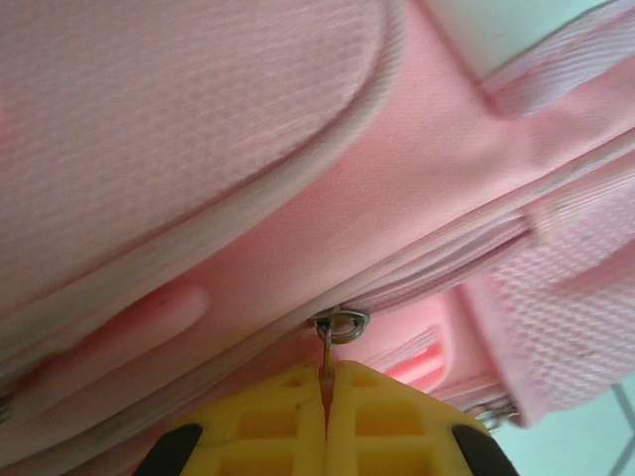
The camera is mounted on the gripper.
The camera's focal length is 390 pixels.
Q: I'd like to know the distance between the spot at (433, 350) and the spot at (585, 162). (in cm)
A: 6.4
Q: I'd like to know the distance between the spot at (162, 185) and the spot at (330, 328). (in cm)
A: 5.0
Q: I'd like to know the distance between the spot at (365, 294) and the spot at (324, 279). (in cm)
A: 1.3
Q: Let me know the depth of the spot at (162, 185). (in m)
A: 0.068
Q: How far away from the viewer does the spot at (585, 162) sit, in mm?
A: 101
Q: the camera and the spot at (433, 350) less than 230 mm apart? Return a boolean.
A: true
